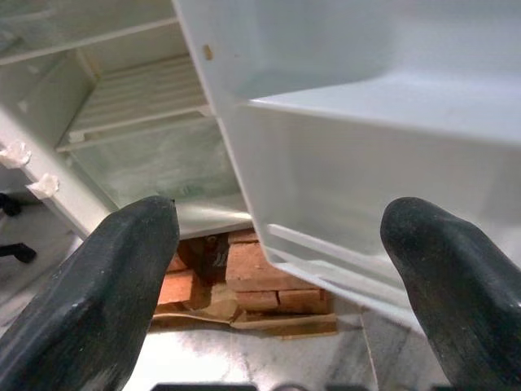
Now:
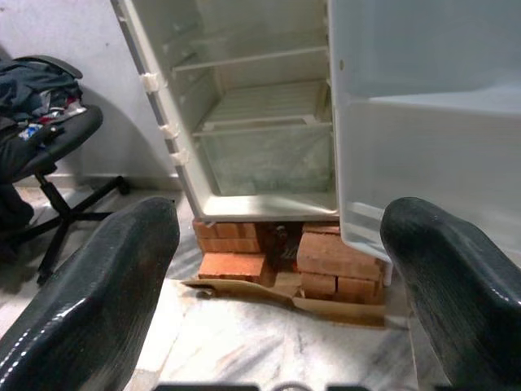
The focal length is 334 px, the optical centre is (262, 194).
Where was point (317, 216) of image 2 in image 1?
[243, 224]
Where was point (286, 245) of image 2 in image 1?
[217, 250]
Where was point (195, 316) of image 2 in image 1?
hidden
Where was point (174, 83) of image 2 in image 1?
[4, 84]
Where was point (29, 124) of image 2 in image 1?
out of view
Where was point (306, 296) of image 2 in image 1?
[247, 314]
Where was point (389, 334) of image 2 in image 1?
[343, 338]
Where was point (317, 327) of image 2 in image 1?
[264, 345]
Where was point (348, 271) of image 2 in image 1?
[288, 284]
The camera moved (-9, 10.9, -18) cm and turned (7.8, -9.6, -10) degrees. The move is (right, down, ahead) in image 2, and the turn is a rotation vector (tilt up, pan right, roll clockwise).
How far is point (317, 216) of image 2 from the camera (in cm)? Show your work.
In image 1: (243, 224)
Lens distortion: small
With the camera's turn undone = (243, 224) rotated by (-7.8, 9.6, 10) degrees = (290, 272)
Disparity in y = 272 - 216 = 56 px
Pixels from centre = 272 - 194 = 78 px
Depth = (focal length * move down - pixels from centre * move ahead) / disparity = (334 * 10.9 - 78 * (-18)) / 56 = (3640.6 - (-1404)) / 56 = 5044.6 / 56 = 90.1 cm
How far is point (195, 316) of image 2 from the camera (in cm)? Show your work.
In image 1: hidden, so can't triangulate
Depth by eye ≈ 100.5 cm
